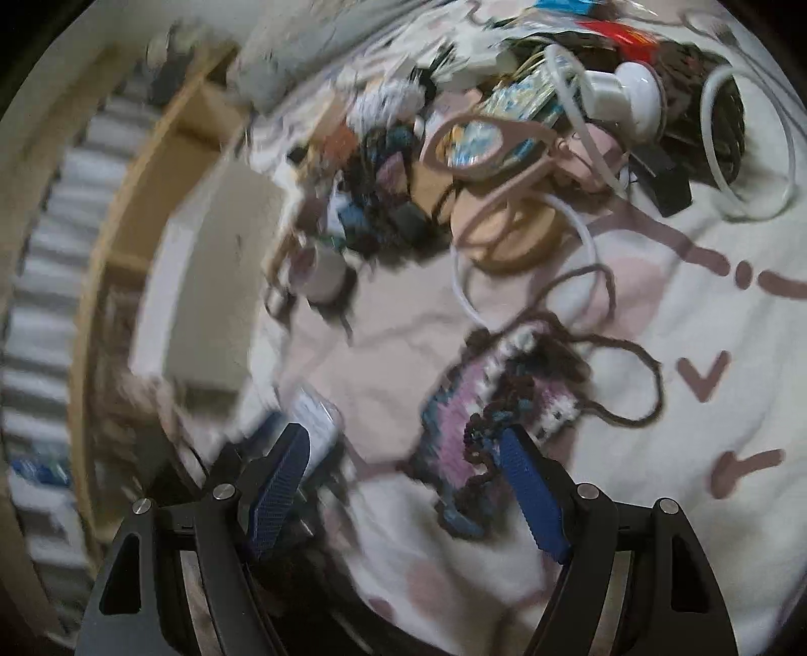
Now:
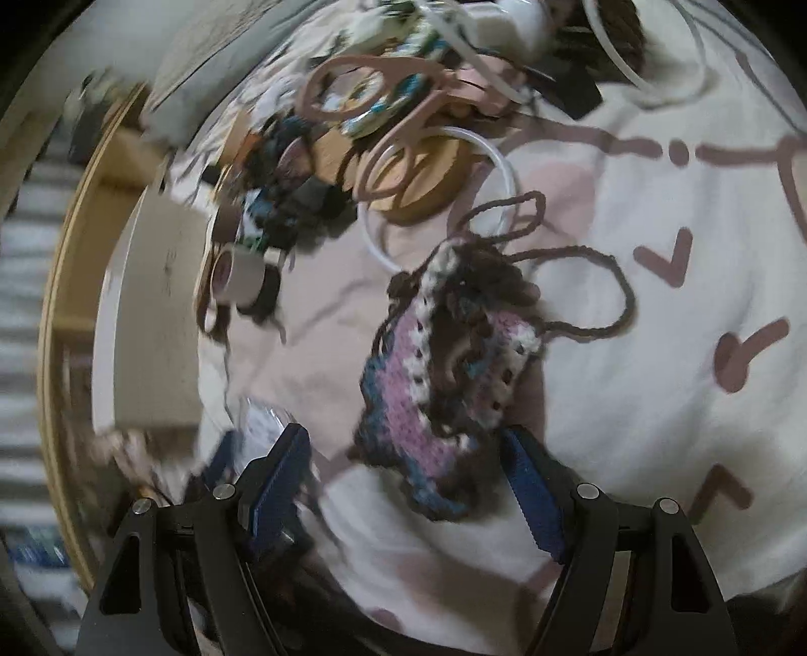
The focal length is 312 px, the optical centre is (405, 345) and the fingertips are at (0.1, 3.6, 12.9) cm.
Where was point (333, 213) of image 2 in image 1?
[424, 242]
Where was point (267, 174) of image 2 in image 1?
[364, 184]
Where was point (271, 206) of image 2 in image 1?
[363, 216]
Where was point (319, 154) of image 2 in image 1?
[417, 175]
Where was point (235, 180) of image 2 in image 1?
[323, 169]
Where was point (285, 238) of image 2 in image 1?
[370, 249]
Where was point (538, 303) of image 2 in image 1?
[586, 383]
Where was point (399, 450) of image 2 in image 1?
[441, 474]
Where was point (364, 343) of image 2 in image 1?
[431, 374]
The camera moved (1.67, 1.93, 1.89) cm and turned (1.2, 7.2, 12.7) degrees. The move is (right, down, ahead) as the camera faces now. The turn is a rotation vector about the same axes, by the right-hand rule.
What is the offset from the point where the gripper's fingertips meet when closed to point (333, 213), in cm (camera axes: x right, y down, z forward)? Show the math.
In image 1: (424, 242)
Lens distortion: too large to triangulate
Depth by eye ≈ 17.0 cm
Right of the camera ≈ -4.3 cm
Down from the camera ≈ -7.8 cm
Offset = (right, down, depth) - fingertips = (-4.3, -7.8, 17.0) - (0.1, 3.6, 12.9) = (-4.4, -11.4, 4.1) cm
Between the fingers? no
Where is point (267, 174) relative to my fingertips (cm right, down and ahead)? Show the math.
In image 1: (364, 184)
Lens distortion: too large to triangulate
Depth by eye ≈ 16.8 cm
Right of the camera ≈ -9.1 cm
Down from the camera ≈ -11.2 cm
Offset = (right, down, depth) - fingertips = (-9.1, -11.2, 16.8) - (0.1, 3.6, 12.9) = (-9.2, -14.8, 3.9) cm
Between the fingers? no
